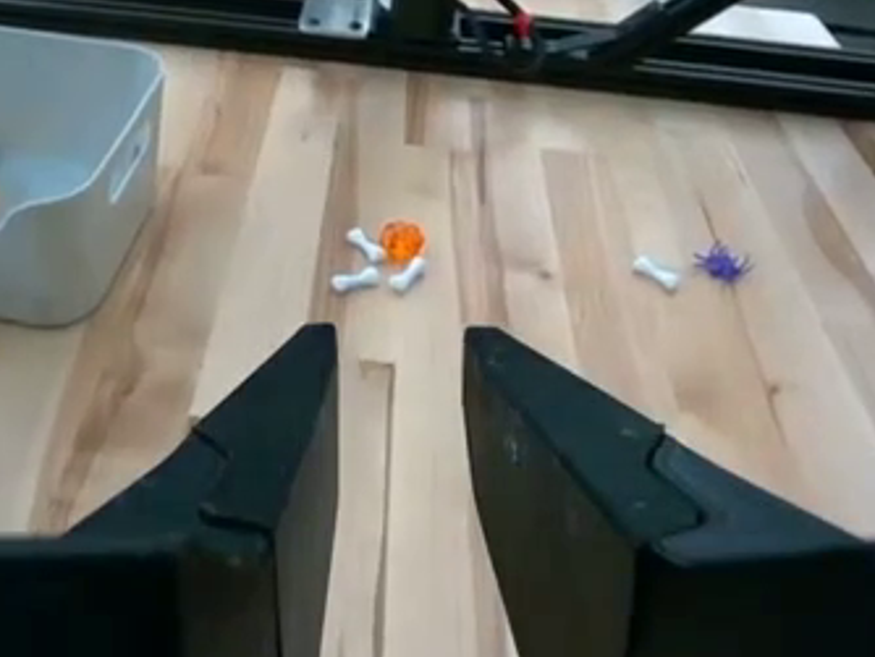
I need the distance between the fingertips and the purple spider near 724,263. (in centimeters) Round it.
It's 41 centimetres.
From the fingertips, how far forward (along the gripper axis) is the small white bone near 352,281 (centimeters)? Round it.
30 centimetres.
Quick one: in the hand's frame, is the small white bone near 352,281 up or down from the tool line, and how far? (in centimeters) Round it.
It's 12 centimetres down in the gripper's frame.
